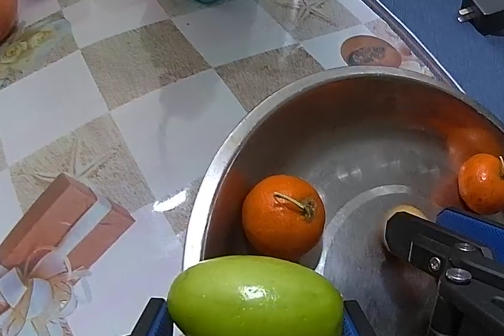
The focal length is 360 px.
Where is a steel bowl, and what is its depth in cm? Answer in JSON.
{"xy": [381, 139], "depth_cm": 19.9}
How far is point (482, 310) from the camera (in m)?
0.062
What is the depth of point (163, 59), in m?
0.204
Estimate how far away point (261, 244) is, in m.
0.150
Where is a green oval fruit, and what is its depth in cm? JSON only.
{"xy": [258, 312], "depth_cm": 9.6}
